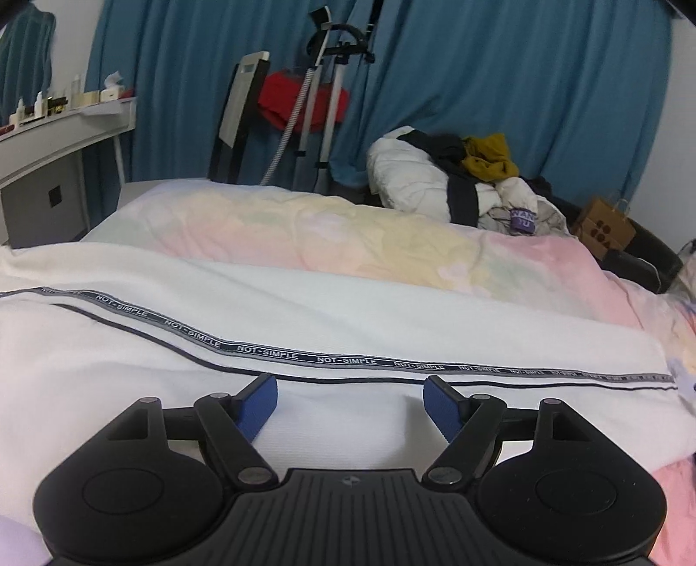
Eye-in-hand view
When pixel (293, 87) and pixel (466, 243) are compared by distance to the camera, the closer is pixel (466, 243).
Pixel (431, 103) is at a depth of 128.9 centimeters.
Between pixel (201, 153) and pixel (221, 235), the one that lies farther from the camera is pixel (201, 153).
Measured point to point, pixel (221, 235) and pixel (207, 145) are 136.1 centimeters apart.
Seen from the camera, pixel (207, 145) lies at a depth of 138.6 centimeters.
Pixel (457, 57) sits 113.7 centimeters from the camera.
